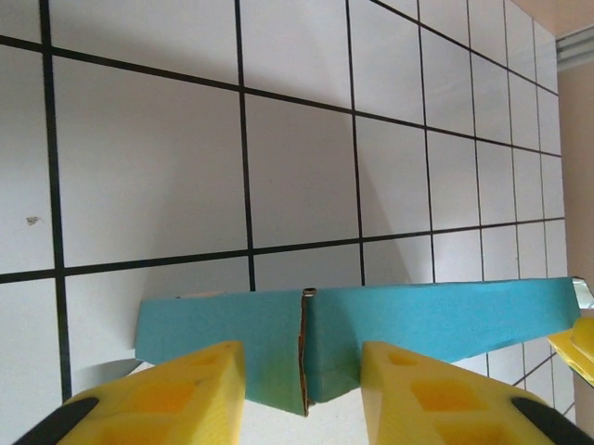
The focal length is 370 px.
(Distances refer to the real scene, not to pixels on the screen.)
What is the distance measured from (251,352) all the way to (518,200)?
493 mm

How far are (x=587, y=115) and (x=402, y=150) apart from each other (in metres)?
0.482

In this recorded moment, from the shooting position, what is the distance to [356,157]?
0.942 feet

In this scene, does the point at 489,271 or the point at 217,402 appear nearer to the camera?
the point at 217,402

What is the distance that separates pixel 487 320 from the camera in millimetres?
137

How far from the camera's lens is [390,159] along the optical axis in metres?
0.313

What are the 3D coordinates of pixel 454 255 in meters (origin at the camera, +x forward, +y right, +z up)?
(0.373, 0.162, -0.031)

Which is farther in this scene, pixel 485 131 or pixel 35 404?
pixel 485 131

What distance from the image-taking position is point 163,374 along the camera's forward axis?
0.072 metres

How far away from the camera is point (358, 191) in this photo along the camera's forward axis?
287 millimetres

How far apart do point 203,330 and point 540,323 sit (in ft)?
0.499

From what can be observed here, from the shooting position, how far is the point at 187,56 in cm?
20.3

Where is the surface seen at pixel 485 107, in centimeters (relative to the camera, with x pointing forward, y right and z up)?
(42.9, 22.4, 13.8)

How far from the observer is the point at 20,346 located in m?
0.154

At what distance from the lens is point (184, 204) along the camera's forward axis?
20.0cm

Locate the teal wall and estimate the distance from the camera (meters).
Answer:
[436,320], 0.114 meters

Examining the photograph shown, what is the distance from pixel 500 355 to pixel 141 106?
1.504 feet

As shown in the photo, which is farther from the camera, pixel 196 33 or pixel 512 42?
pixel 512 42
